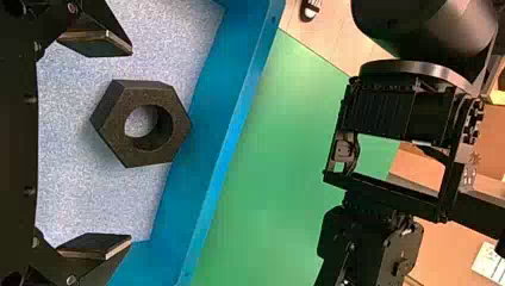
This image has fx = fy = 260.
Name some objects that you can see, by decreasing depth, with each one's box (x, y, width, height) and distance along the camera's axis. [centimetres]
1. black hexagonal nut: [91, 80, 100, 88]; 30.1 cm
2. blue tray: [110, 0, 175, 286]; 29.1 cm

